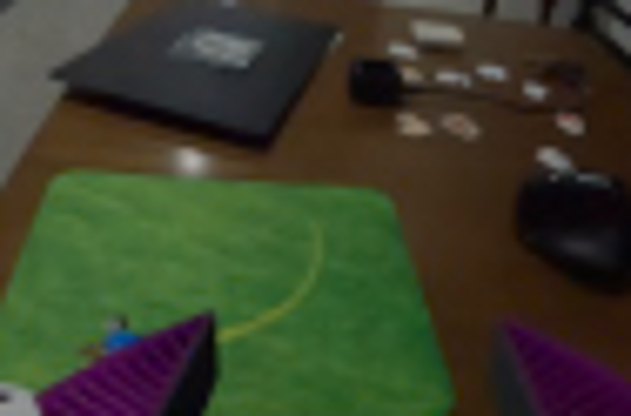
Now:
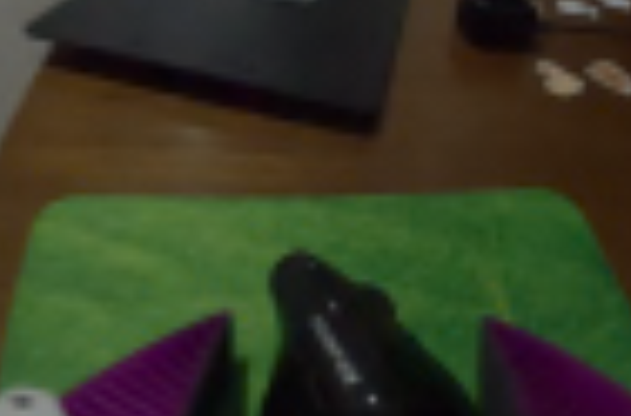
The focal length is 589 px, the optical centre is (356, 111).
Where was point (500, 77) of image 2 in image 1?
[370, 123]
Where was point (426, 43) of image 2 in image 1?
[320, 100]
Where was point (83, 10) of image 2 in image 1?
[89, 66]
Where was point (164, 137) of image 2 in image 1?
[134, 145]
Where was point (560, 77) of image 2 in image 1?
[414, 124]
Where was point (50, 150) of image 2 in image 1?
[63, 148]
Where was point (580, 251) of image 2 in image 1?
[383, 223]
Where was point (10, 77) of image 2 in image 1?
[14, 130]
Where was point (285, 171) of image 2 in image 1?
[205, 167]
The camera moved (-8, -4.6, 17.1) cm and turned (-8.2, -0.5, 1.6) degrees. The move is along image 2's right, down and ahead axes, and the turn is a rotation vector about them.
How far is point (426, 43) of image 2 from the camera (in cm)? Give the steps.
In image 1: (320, 100)
Lens distortion: small
Without the rotation = (320, 100) rotated by (8.2, 0.5, -1.6) degrees = (323, 16)
Disparity in x = 323 - 426 = -103 px
Pixels from centre = 323 - 356 = -33 px
Depth = (focal length * move right - pixels from centre * move ahead) / disparity = (589 * (-8) - (-33) * 17.1) / (-103) = (-4712 - (-564.3)) / (-103) = -4147.7 / (-103) = 40.3 cm
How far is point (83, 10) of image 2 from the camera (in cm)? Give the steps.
In image 1: (89, 66)
Lens distortion: too large to triangulate
Depth: about 35.0 cm
